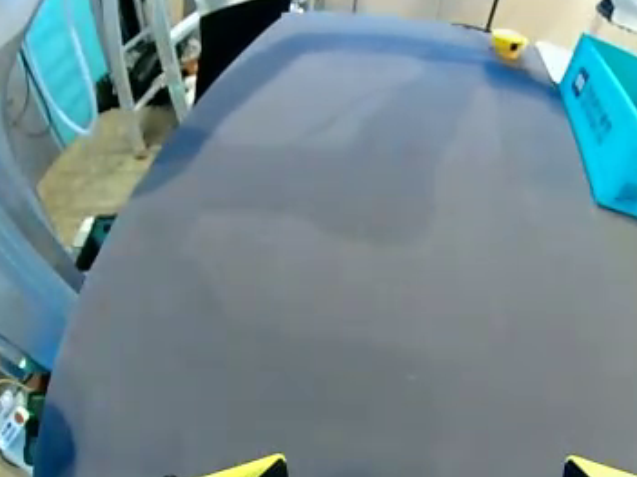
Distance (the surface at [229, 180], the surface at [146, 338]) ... 220 millimeters.
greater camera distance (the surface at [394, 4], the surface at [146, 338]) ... The surface at [394, 4].
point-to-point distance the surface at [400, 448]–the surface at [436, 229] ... 240 millimeters.
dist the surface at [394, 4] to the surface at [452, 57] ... 1496 millimeters.
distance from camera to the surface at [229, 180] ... 489 millimeters.
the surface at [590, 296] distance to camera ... 345 millimeters.
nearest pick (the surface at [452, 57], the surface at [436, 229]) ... The surface at [436, 229].
